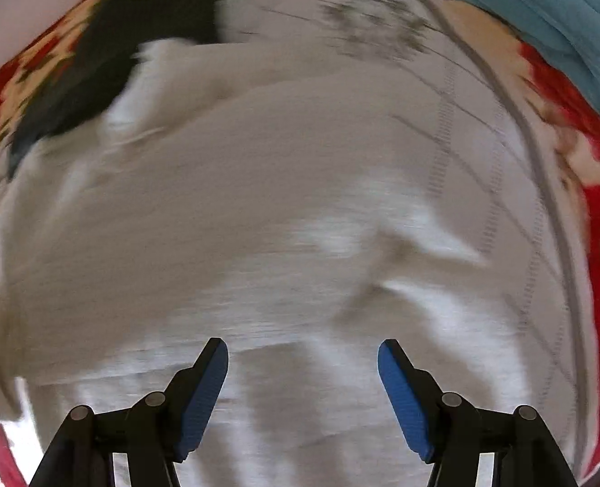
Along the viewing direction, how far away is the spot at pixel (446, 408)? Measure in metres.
~0.063 metres
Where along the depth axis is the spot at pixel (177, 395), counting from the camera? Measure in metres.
~0.071 metres
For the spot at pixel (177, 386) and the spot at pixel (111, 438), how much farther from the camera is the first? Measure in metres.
~0.024 metres
